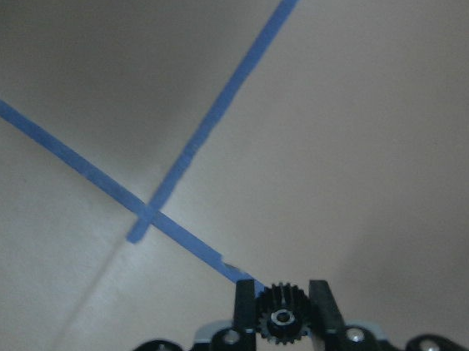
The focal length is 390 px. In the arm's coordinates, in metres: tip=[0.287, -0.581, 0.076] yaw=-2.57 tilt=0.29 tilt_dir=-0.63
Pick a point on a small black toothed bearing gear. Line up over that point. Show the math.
Small black toothed bearing gear: pixel (283, 306)
Where the gripper would land: (281, 304)
Gap right in the picture: about 0.002 m
Gap up in the picture: about 0.003 m
Picture right, in the arm's axes = (cos(yaw), sin(yaw)) = (cos(-2.57), sin(-2.57)) = (-0.841, -0.541)
Picture up, in the arm's axes = (-sin(yaw), cos(yaw)) = (0.541, -0.841)
Move = gap right * picture right + gap up * picture up = 0.002 * (-0.841, -0.541) + 0.003 * (0.541, -0.841) = (0.000, -0.004) m
New position = tip + move = (0.287, -0.581) + (0.000, -0.004) = (0.287, -0.585) m
Distance to move = sqrt(0.000^2 + (-0.004)^2) = 0.004 m
Lined up before moving (within 0.02 m)? 0.004 < 0.02, so yes
